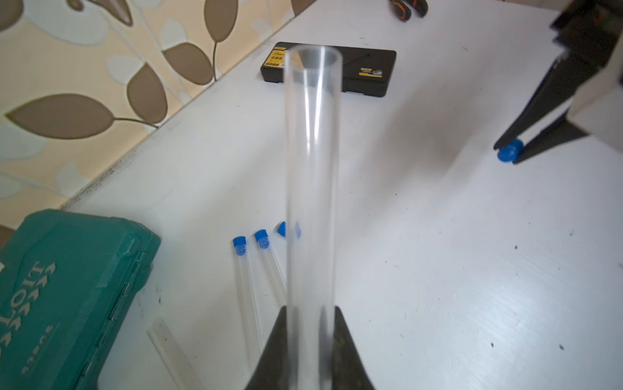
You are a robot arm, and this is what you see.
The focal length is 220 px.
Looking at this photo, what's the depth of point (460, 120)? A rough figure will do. The camera is 33 centimeters from point (460, 120).
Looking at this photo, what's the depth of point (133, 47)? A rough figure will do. The camera is 37 centimeters from point (133, 47).
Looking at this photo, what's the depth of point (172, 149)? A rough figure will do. The camera is 40 centimeters from point (172, 149).
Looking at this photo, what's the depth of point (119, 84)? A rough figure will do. The camera is 38 centimeters from point (119, 84).
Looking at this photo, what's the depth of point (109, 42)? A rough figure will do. The camera is 35 centimeters from point (109, 42).
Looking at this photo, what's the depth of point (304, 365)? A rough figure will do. The camera is 7 centimeters from point (304, 365).
